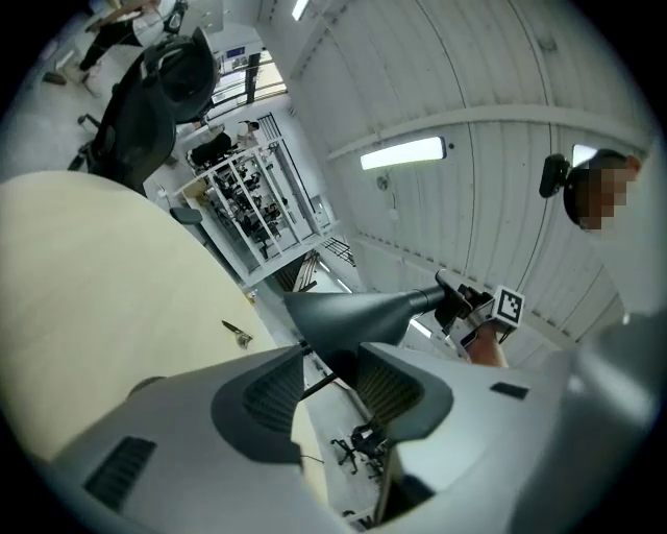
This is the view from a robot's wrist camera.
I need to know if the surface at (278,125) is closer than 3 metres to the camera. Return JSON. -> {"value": false}
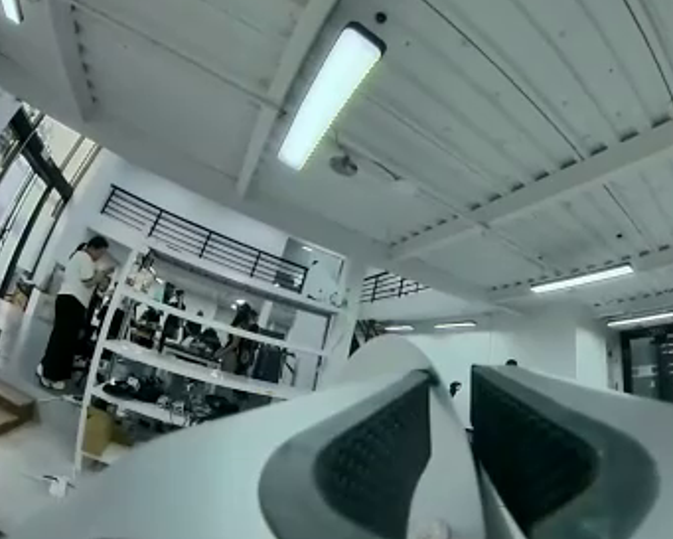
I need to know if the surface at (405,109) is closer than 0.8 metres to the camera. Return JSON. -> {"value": false}
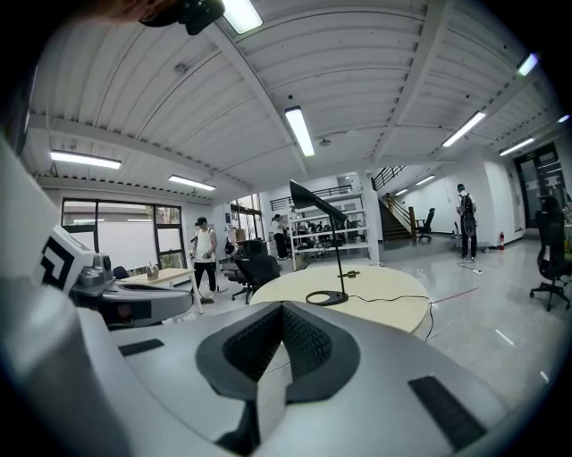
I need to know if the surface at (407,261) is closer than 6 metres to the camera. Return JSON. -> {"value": true}
